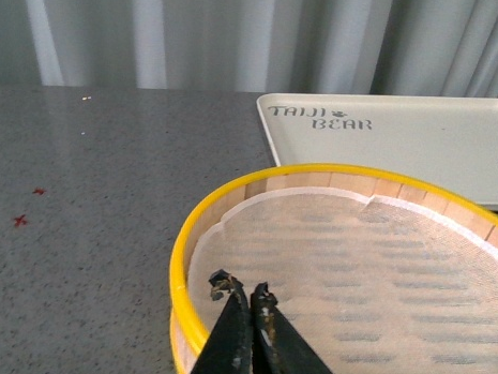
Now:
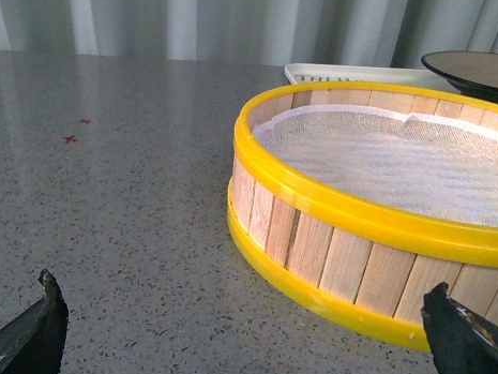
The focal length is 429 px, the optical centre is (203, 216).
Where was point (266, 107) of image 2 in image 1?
[213, 212]
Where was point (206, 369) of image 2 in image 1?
out of view
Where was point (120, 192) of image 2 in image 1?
[64, 301]
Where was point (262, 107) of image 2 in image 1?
[209, 214]
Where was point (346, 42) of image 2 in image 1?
[324, 66]
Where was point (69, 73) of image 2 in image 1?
[31, 115]
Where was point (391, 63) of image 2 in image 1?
[371, 88]
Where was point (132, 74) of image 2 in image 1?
[97, 113]
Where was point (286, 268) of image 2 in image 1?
out of view
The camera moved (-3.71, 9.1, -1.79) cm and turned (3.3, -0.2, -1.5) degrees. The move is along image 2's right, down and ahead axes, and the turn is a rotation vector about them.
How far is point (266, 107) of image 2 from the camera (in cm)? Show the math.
Same point in image 1: (213, 212)
Lens distortion: small
Corrected for the turn = (213, 212) rotated by (-3.3, 0.2, 1.5) degrees = (214, 237)
Shift in y = 237 - 107 = 130 px
Pixels from centre = 237 - 216 = 21 px
Depth = (focal length * move down - pixels from centre * move ahead) / shift = (429 * 9.1 - 21 * (-1.79)) / 130 = (3903.9 - (-37.59)) / 130 = 3941.49 / 130 = 30.3 cm
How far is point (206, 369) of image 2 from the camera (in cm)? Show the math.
Same point in image 1: out of view, so can't triangulate
Depth ~ 18.5 cm
